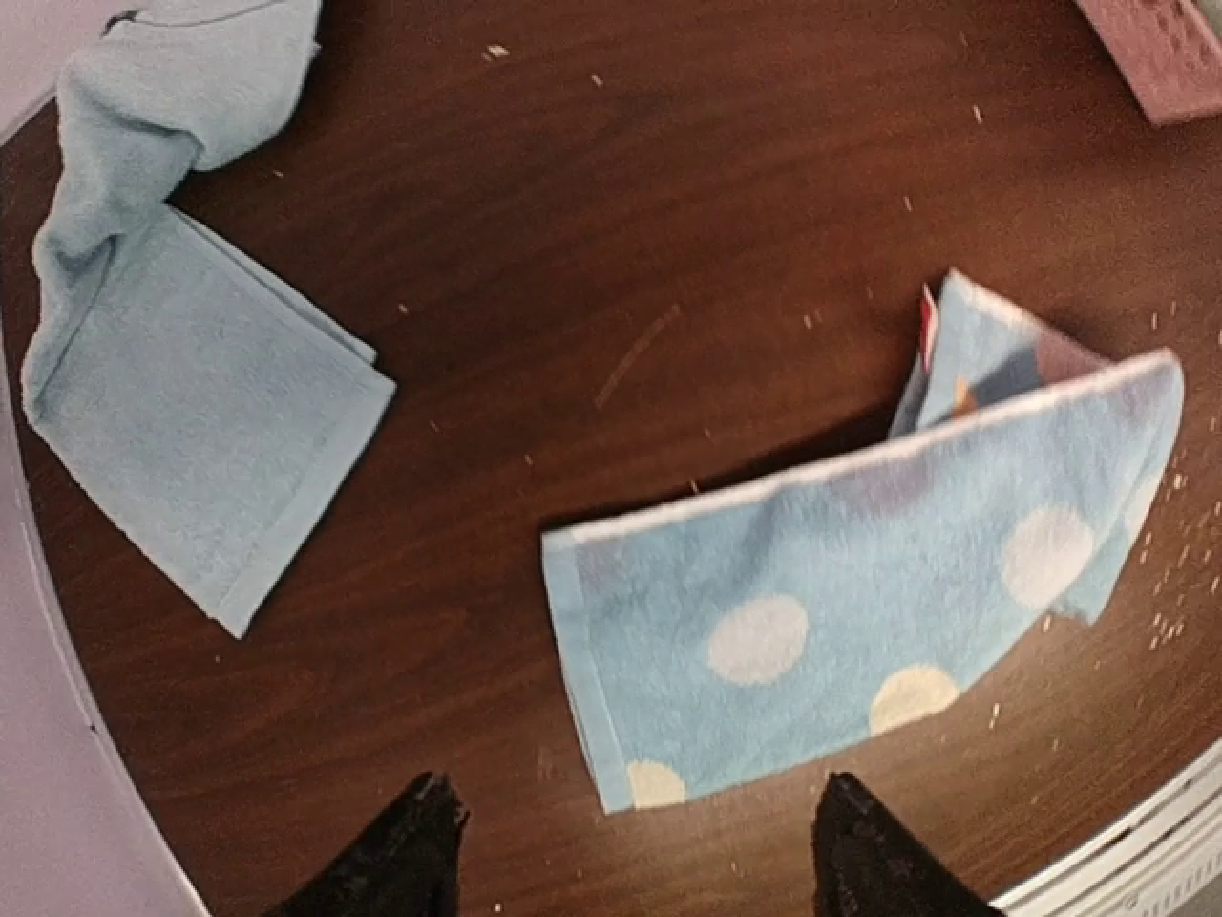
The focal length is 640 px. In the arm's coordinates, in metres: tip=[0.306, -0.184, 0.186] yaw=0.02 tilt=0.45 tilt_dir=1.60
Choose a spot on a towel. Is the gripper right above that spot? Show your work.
Towel: at (749, 629)
Going straight down, the gripper lands at: (634, 616)
Error right in the picture ≈ 0.050 m
Error up in the picture ≈ -0.006 m
Picture right, in the arm's axes = (cos(yaw), sin(yaw)) = (cos(0.02), sin(0.02)) = (1.000, 0.020)
Picture up, in the arm's axes = (-sin(yaw), cos(yaw)) = (-0.020, 1.000)
Move = error right * picture right + error up * picture up = 0.050 * (1.000, 0.020) + (-0.006) * (-0.020, 1.000) = (0.050, -0.005) m
Target = tip + move = (0.306, -0.184) + (0.050, -0.005) = (0.356, -0.189) m
Length of the move = sqrt(0.050^2 + (-0.005)^2) = 0.050 m
Lined up (within 0.02 m)? 0.050 >= 0.02, so no
